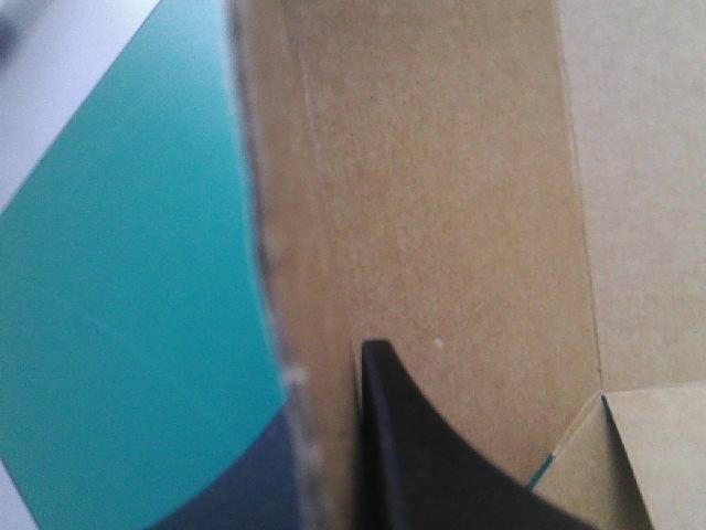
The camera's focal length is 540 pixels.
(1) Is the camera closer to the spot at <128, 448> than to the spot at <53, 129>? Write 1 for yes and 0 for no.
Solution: 1
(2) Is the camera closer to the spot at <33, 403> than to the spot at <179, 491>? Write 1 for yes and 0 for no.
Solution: 0
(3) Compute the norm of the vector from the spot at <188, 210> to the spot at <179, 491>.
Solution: 218 millimeters.
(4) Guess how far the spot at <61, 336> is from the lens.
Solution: 485 millimeters.
